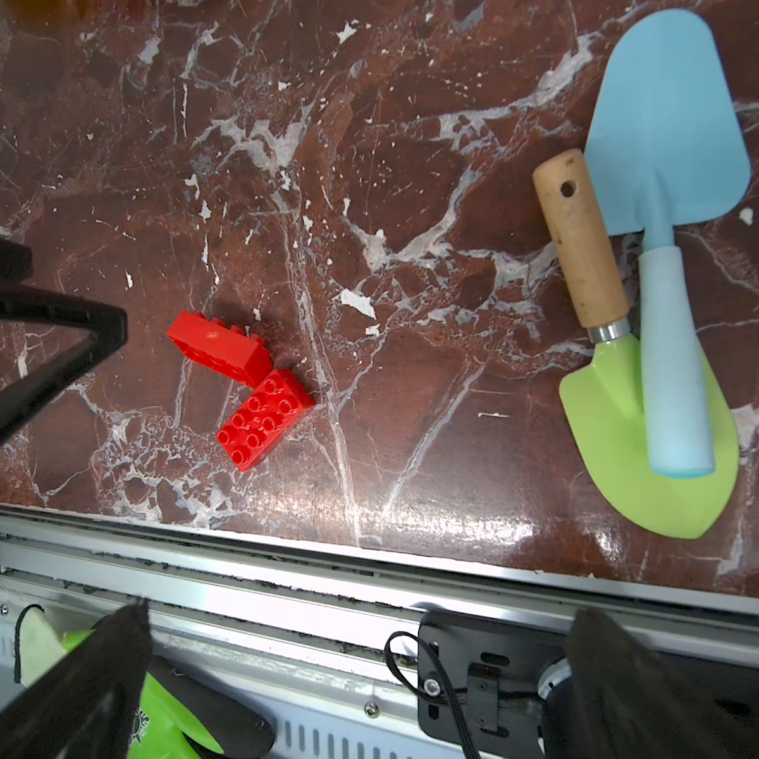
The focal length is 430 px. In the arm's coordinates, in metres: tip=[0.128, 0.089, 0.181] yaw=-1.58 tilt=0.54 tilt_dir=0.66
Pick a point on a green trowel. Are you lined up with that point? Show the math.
Green trowel: pixel (649, 473)
Going straight down, the gripper lands at: (449, 454)
Error right in the picture ~ 0.102 m
Error up in the picture ~ -0.001 m
Picture right, in the arm's axes = (cos(yaw), sin(yaw)) = (cos(-1.58), sin(-1.58)) = (-0.009, -1.000)
Picture up, in the arm's axes = (-sin(yaw), cos(yaw)) = (1.000, -0.009)
Move = error right * picture right + error up * picture up = 0.102 * (-0.009, -1.000) + (-0.001) * (1.000, -0.009) = (-0.002, -0.102) m
Target = tip + move = (0.128, 0.089) + (-0.002, -0.102) = (0.126, -0.013) m
Length of the move = sqrt((-0.002)**2 + (-0.102)**2) = 0.102 m
Lined up (within 0.02 m)? 0.102 >= 0.02, so no
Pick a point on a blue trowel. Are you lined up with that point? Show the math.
Blue trowel: pixel (665, 131)
Going straight down, the gripper lands at: (449, 454)
Error right in the picture ~ 0.103 m
Error up in the picture ~ 0.157 m
Picture right, in the arm's axes = (cos(yaw), sin(yaw)) = (cos(-1.58), sin(-1.58)) = (-0.009, -1.000)
Picture up, in the arm's axes = (-sin(yaw), cos(yaw)) = (1.000, -0.009)
Move = error right * picture right + error up * picture up = 0.103 * (-0.009, -1.000) + 0.157 * (1.000, -0.009) = (0.156, -0.104) m
Target = tip + move = (0.128, 0.089) + (0.156, -0.104) = (0.284, -0.015) m
Length of the move = sqrt(0.156**2 + (-0.104)**2) = 0.187 m
Lined up (within 0.02 m)? 0.187 >= 0.02, so no
